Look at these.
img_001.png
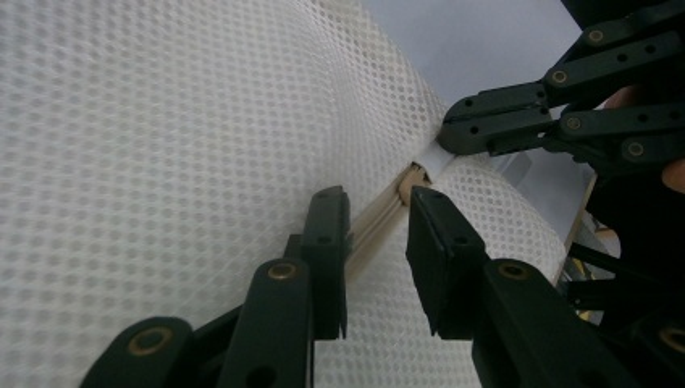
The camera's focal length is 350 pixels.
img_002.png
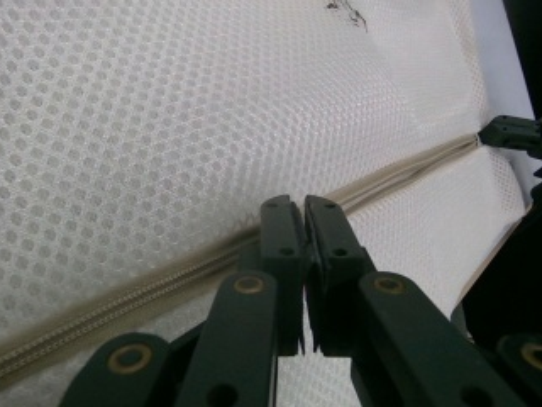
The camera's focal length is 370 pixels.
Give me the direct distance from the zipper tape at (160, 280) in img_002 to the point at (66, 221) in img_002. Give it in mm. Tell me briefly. roughly 31 millimetres
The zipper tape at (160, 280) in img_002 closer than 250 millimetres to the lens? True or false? True.
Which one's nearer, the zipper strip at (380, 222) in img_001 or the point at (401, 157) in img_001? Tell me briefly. I'd say the zipper strip at (380, 222) in img_001.
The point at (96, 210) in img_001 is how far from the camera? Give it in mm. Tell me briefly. 89 millimetres, roughly.
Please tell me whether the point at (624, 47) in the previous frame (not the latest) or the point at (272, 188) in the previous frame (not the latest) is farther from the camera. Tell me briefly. The point at (624, 47) in the previous frame (not the latest) sits farther back.
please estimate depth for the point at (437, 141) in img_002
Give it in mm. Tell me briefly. Estimated at 253 millimetres.
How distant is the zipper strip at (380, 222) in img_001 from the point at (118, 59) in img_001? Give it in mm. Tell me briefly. They're about 90 millimetres apart.
